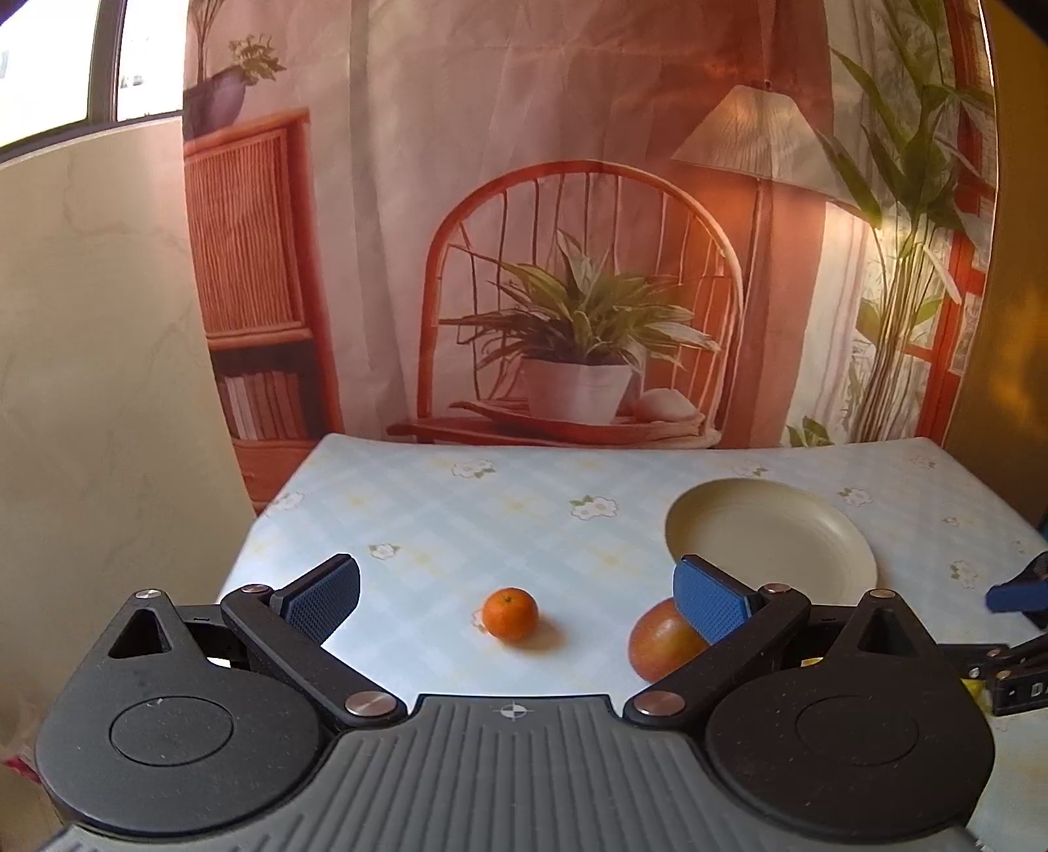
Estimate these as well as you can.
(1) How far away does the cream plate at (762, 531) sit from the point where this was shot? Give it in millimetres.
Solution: The cream plate at (762, 531) sits about 409 mm away.
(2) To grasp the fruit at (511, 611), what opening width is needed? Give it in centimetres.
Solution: The fruit at (511, 611): about 3.8 cm.
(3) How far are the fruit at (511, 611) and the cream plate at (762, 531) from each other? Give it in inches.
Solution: It comes to 9.9 in.
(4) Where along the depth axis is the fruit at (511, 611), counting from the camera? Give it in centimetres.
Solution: The fruit at (511, 611) sits about 31.5 cm away.
